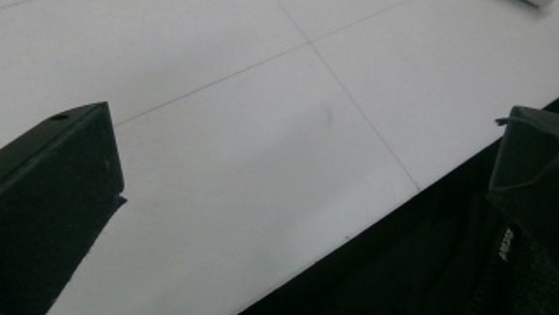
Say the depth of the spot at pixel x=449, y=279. 0.228 meters
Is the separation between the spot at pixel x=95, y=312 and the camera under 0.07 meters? no
